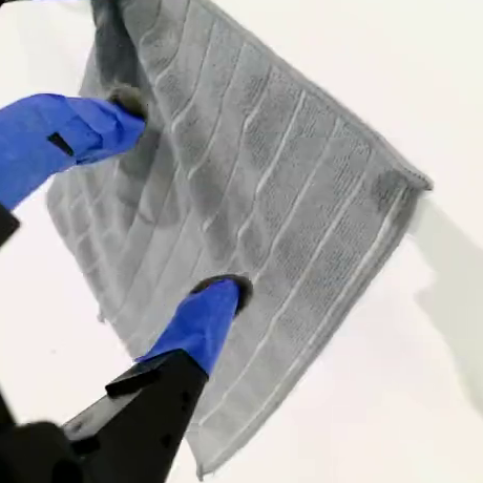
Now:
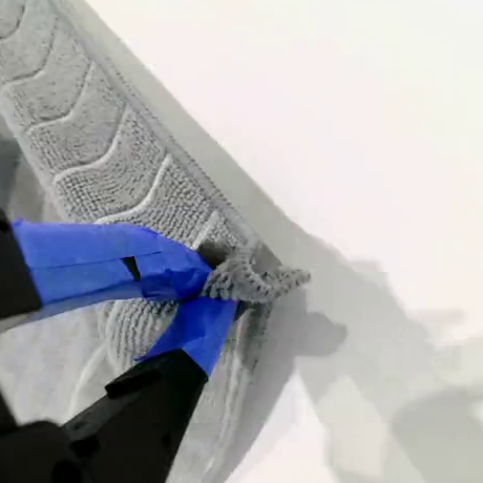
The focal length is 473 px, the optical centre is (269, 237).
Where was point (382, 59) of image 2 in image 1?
out of view
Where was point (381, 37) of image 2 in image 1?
out of view
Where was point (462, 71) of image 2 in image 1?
out of view
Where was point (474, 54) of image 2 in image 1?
out of view
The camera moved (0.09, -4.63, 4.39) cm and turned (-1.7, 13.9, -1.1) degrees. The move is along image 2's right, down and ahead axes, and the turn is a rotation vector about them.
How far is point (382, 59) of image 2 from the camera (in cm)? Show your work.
In image 1: out of view, so can't triangulate
Depth by eye: about 13.7 cm
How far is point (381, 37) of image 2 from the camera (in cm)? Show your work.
In image 1: out of view, so can't triangulate
Depth by eye: about 13.6 cm
